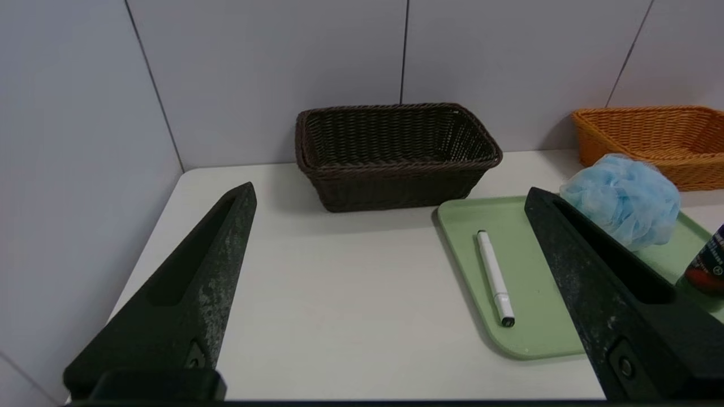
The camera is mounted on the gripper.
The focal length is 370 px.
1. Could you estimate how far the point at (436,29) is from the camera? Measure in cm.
57.3
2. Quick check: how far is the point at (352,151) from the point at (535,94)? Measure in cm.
35.1
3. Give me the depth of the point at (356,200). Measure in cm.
55.0
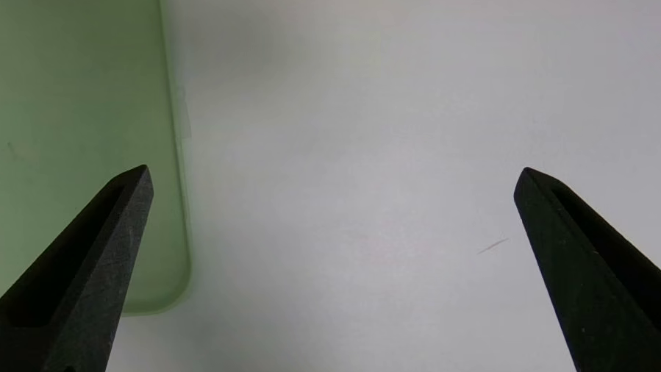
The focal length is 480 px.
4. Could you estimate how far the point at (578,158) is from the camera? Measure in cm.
32.9
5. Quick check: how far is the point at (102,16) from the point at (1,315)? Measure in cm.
25.7
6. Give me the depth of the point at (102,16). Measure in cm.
27.9
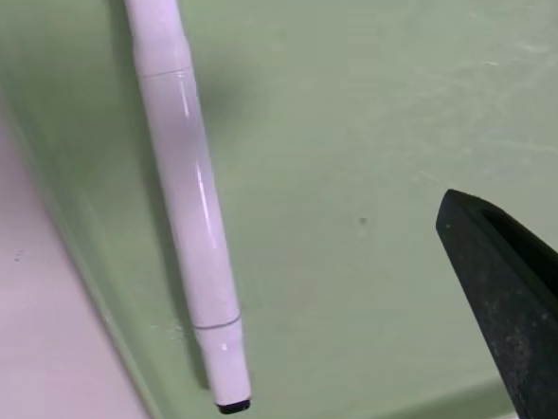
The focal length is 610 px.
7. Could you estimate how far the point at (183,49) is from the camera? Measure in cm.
16.7
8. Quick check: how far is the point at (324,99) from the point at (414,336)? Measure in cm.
9.2
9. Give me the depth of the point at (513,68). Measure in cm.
20.0
